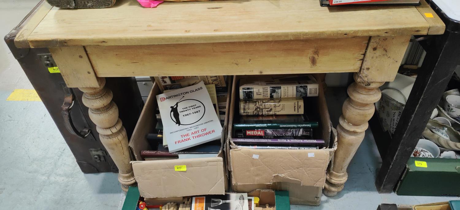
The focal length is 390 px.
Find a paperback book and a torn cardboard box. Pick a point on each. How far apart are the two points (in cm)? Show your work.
Paperback book: pixel (277, 141), depth ≈ 135.1 cm
Torn cardboard box: pixel (282, 161), depth ≈ 130.8 cm
Gap across the image ≈ 6.4 cm
Depth gap = 135.1 − 130.8 = 4.3 cm
Distance = √(gap across the image² + depth gap²) = √(6.4² + 4.3²) = 7.7 cm
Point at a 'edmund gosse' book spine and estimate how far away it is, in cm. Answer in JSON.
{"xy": [272, 106], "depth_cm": 145.1}
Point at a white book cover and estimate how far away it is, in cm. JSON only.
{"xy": [188, 117], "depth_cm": 151.1}
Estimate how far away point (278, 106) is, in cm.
144.8
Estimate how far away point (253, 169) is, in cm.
134.0
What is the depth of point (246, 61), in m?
1.104
